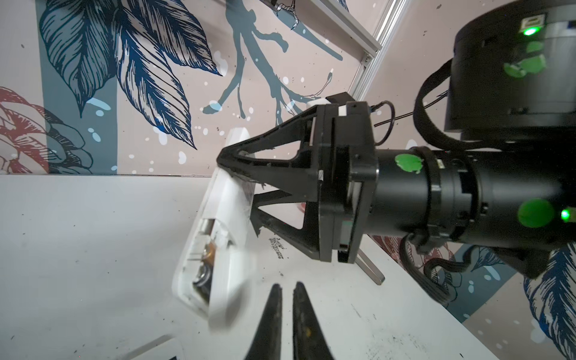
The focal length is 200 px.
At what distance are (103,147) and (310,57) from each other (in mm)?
481

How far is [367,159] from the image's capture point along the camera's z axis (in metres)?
0.098

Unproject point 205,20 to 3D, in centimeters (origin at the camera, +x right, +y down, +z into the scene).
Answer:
(-14.7, -26.3, 36.8)

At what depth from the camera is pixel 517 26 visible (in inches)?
3.98

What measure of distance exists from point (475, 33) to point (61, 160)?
0.541 metres

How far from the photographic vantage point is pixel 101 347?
0.183m

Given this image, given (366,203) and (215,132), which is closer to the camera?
(366,203)

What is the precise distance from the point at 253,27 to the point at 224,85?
0.123 metres

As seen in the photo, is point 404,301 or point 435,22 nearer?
point 404,301

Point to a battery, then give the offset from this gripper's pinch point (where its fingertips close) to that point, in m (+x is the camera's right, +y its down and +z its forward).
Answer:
(205, 265), offset (-0.041, -0.007, 0.011)

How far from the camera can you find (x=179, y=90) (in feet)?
1.305

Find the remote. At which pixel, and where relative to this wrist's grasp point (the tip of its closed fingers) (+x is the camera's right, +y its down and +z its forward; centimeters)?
(224,211), offset (-3.8, -3.0, 3.2)

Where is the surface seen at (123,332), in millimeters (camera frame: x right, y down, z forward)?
(-159, 143, 197)

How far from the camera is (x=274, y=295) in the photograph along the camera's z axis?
0.272ft

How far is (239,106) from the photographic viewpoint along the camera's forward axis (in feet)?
1.580

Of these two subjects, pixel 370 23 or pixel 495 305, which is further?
pixel 370 23

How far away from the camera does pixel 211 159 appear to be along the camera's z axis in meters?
0.504

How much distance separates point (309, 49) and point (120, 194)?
493 mm

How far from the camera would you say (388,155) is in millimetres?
129
